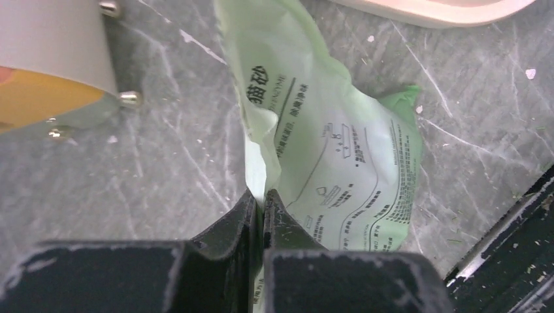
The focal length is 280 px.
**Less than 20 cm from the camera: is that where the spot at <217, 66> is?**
No.

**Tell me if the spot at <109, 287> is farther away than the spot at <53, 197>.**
No.

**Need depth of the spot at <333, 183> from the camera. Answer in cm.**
Approximately 19.3 cm.

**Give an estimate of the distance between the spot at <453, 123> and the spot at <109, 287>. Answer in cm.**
Approximately 34.0 cm.

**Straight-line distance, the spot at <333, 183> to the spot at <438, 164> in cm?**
Approximately 17.4 cm.

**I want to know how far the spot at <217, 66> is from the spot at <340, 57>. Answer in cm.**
Approximately 15.2 cm.

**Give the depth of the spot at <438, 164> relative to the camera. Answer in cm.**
Approximately 30.2 cm.

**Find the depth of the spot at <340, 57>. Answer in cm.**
Approximately 31.9 cm.

